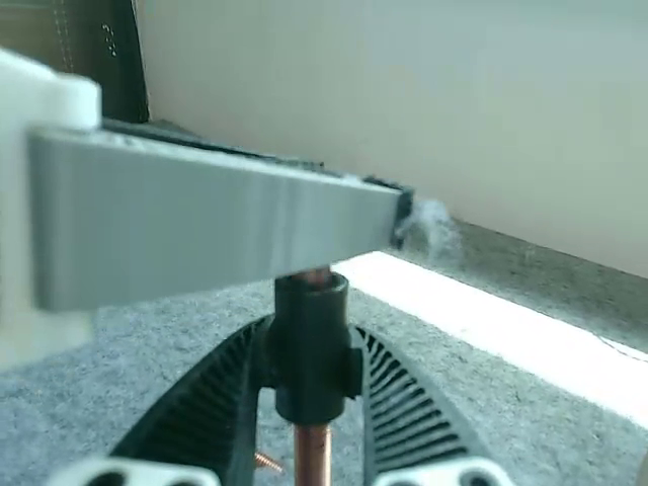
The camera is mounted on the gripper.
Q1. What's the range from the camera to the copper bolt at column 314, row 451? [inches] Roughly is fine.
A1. It's roughly 5 in from the lens.

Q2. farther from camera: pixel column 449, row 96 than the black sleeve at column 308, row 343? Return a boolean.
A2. True

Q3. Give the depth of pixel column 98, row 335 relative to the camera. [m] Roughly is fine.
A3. 0.31 m.

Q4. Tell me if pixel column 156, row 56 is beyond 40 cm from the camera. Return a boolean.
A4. True

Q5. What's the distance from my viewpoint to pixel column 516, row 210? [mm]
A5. I'd estimate 467 mm.

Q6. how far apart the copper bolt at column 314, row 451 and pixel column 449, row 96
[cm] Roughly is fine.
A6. Straight line: 42 cm.

